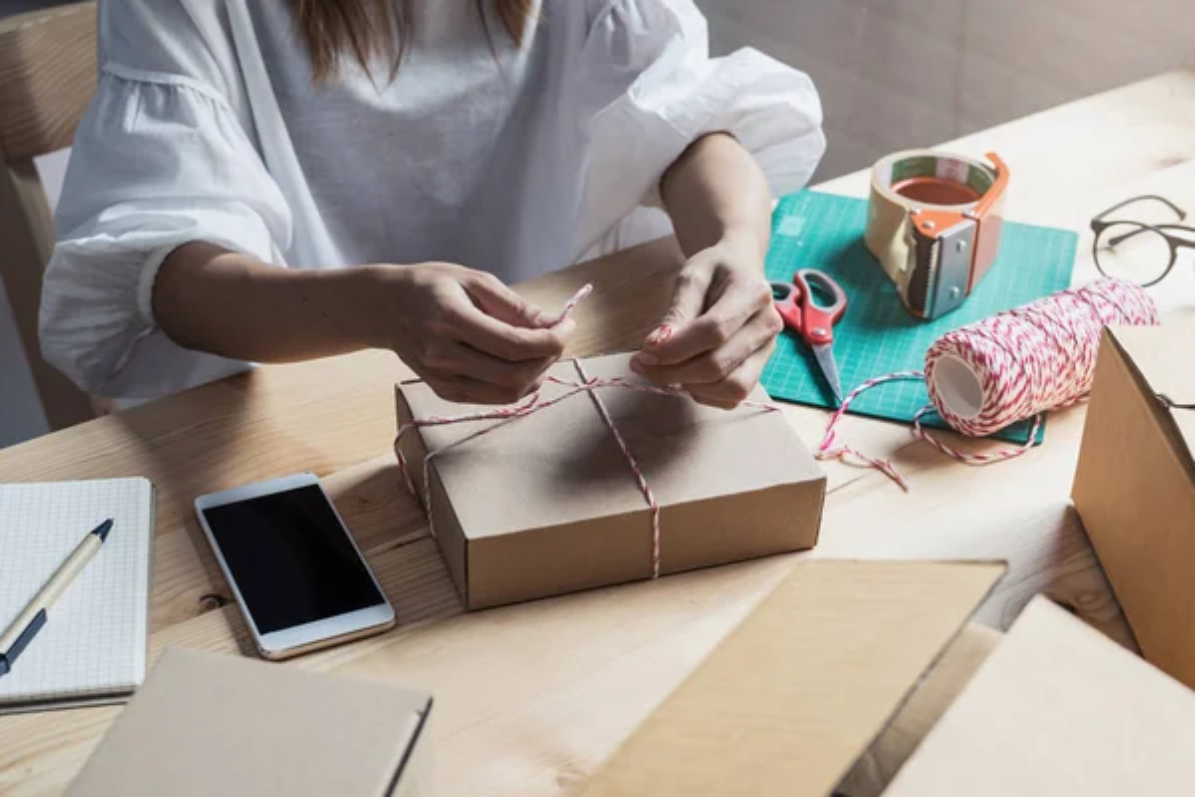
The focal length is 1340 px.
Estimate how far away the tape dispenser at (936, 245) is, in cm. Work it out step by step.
Edge pixels: (929, 149), (929, 320)
Real size across the line of sight ≈ 12.4 cm
Size in the image = 320 - 149 = 171 px
Distance from the camera = focal length * real size / size in the image = 1340 * 12.4 / 171 = 97.2 cm
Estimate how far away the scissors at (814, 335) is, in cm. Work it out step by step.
Edge pixels: (775, 281), (838, 407)
Real size across the line of sight ≈ 9.9 cm
Size in the image = sqrt((838 - 775)^2 + (407 - 281)^2) = 141 px
Distance from the camera = focal length * real size / size in the image = 1340 * 9.9 / 141 = 94.1 cm
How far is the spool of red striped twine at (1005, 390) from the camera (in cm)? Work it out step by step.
Edge pixels: (818, 449), (1158, 321)
Real size across the line of sight ≈ 22.4 cm
Size in the image = sqrt((1158 - 818)^2 + (449 - 321)^2) = 363 px
Distance from the camera = focal length * real size / size in the image = 1340 * 22.4 / 363 = 82.7 cm
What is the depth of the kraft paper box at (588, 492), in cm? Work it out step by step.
Edge pixels: (420, 500), (796, 433)
Real size across the line of sight ≈ 20.6 cm
Size in the image = sqrt((796 - 420)^2 + (500 - 433)^2) = 382 px
Distance from the camera = focal length * real size / size in the image = 1340 * 20.6 / 382 = 72.3 cm
